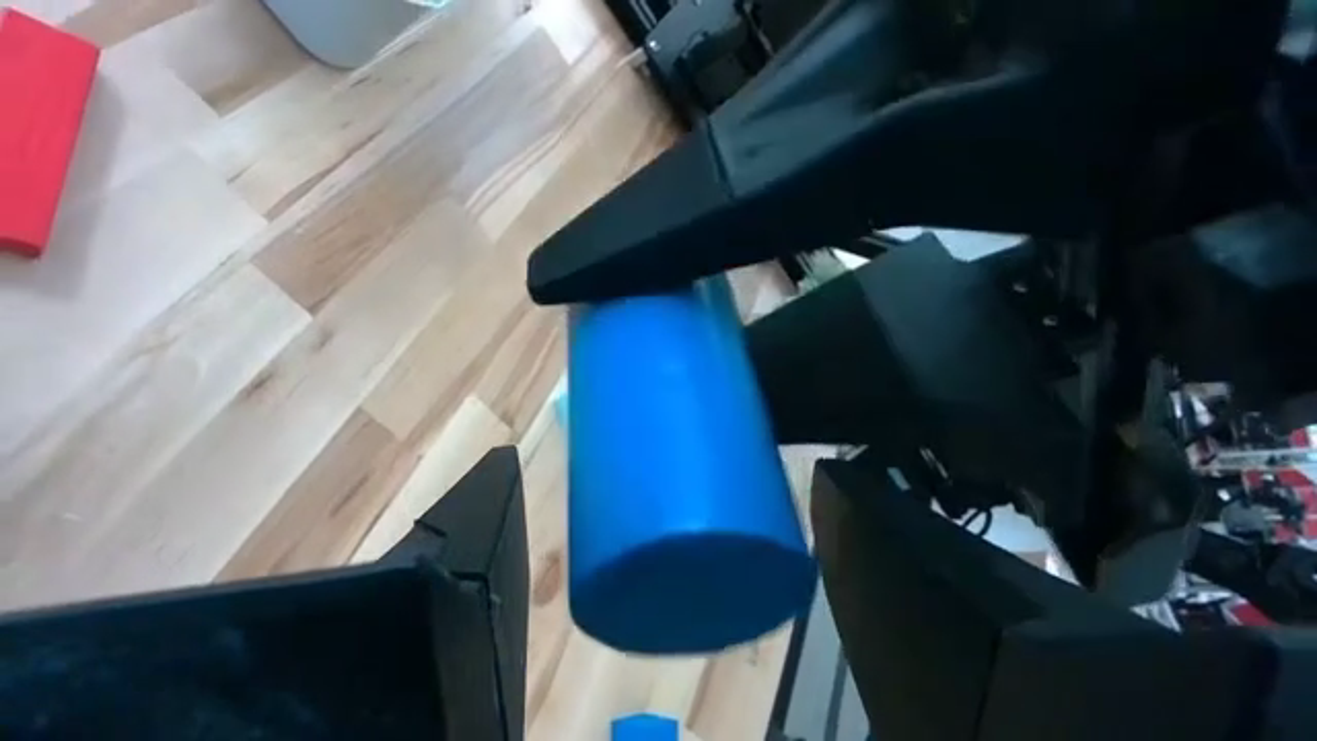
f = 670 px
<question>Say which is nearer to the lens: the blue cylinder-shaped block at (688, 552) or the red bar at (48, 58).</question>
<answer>the blue cylinder-shaped block</answer>
